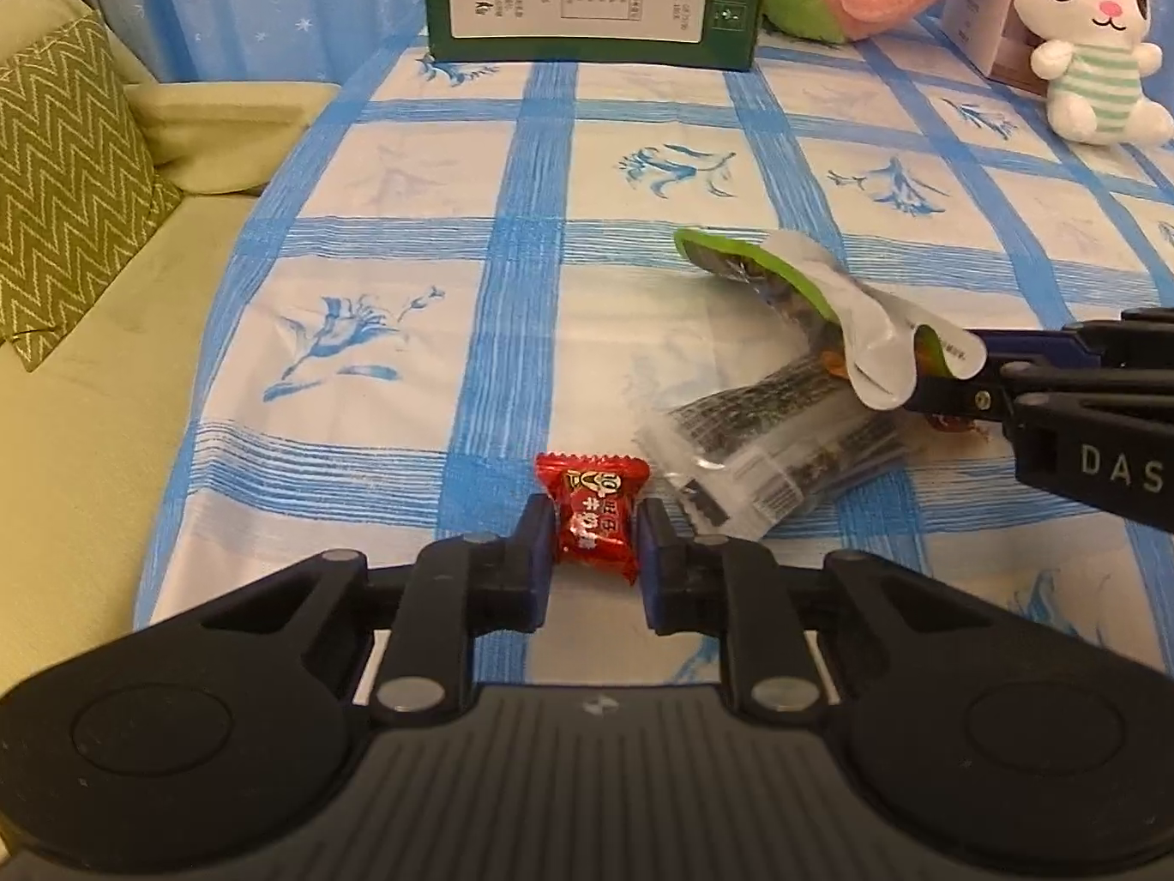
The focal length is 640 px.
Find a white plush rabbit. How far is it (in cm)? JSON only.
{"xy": [1088, 28], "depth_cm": 30.1}
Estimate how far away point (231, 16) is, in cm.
79.7
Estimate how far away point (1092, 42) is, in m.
0.305
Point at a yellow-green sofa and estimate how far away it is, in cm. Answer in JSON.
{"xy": [59, 414], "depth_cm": 56.4}
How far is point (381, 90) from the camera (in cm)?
33.4
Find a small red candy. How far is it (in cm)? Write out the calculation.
Position in the image: (593, 519)
Edge pixels: (580, 561), (593, 454)
Apparent span = sqrt((593 - 580)**2 + (561 - 454)**2) = 108 px
Physical span ~ 2.7 cm
Distance = focal length * physical span / apparent span = 640 * 2.7 / 108 = 16.0 cm
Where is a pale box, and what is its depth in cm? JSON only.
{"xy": [981, 11], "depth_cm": 41.1}
